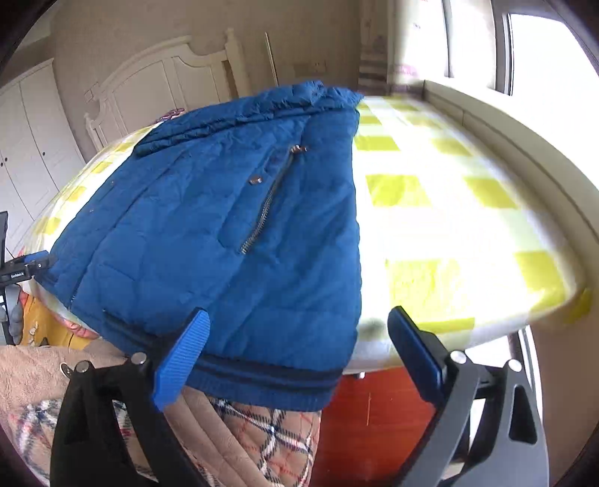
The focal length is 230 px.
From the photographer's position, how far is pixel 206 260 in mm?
150

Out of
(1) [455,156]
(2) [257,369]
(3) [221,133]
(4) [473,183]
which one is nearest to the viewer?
(2) [257,369]

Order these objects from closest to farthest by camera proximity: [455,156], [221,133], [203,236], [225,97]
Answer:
[203,236], [455,156], [221,133], [225,97]

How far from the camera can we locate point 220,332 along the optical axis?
0.117 m

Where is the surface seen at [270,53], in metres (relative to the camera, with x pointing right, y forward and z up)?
(-0.146, 0.914, 1.051)

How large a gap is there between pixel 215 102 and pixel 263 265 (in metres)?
1.404

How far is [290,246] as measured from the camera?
149mm

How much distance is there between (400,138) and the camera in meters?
0.280

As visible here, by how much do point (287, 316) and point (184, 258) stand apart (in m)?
0.089

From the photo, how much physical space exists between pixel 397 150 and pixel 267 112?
230mm

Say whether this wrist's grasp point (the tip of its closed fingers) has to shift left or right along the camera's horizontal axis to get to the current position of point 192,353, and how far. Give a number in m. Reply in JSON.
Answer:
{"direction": "left", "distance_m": 0.047}

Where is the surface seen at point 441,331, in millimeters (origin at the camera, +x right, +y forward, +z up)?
(82, 109, -47)

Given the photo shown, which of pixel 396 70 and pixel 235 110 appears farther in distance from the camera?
pixel 396 70

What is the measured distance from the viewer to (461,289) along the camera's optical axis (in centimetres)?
12.1

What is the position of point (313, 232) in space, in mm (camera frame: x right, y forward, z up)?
(10, 153, 11)

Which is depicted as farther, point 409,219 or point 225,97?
point 225,97

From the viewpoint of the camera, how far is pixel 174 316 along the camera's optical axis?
125 millimetres

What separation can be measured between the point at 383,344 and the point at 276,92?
0.437 metres

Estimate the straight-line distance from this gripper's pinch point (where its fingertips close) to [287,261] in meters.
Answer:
0.032

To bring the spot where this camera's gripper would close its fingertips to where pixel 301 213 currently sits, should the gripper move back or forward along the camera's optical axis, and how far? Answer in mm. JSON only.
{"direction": "forward", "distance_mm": 39}

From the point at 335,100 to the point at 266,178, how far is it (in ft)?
0.812

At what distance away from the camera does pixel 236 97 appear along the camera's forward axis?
1.101 metres

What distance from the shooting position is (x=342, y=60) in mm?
920

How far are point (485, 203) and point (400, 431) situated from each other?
2.497ft

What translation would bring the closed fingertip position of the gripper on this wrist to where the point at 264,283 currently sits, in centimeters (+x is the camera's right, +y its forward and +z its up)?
(-2.1, 0.3, 1.7)

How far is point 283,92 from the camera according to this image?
0.358m

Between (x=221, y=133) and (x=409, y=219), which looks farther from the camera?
(x=221, y=133)
